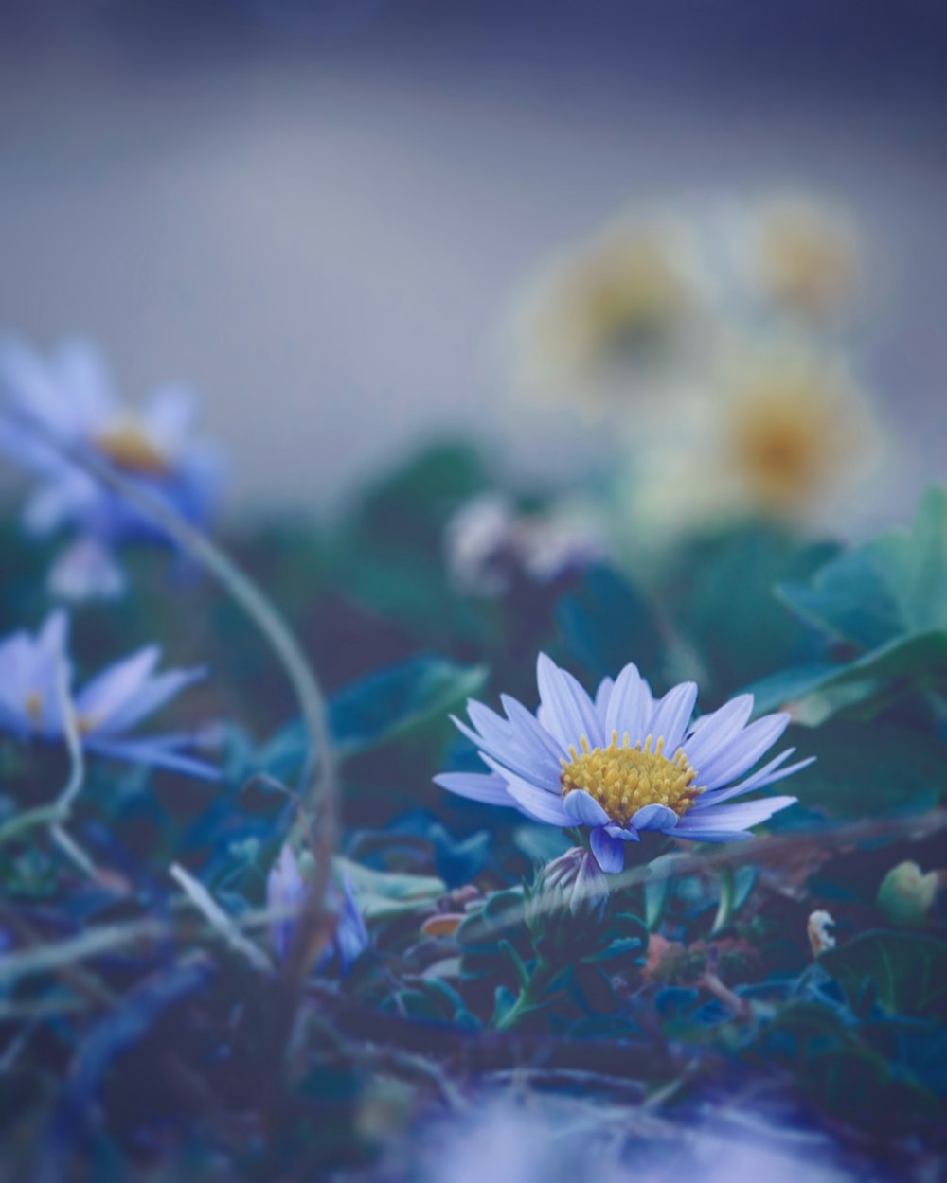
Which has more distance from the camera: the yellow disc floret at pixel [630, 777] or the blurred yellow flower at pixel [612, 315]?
The blurred yellow flower lies farther out.
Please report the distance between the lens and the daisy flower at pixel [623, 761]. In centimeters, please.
Maybe 15.8cm.
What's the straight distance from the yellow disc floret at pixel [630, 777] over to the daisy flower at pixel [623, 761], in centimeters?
The distance is about 0.2cm.
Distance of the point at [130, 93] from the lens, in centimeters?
Roughly 44.8cm from the viewpoint.
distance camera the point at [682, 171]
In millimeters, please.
Maybe 449mm.
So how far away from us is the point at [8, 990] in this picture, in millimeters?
The camera is 156mm from the point at [8, 990].
